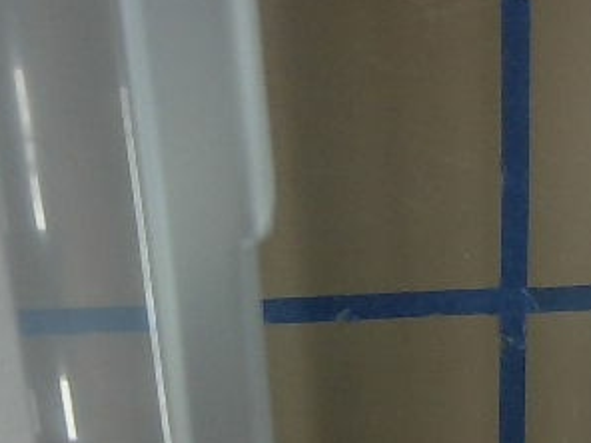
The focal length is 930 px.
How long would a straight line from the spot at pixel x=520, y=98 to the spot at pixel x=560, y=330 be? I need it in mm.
87
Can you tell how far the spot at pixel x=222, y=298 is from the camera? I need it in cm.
33.1
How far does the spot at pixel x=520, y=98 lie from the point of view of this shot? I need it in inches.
12.1
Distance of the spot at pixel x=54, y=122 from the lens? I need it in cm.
31.5
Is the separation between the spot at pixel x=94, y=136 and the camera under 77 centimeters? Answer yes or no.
yes
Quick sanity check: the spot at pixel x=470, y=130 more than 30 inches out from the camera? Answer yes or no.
no
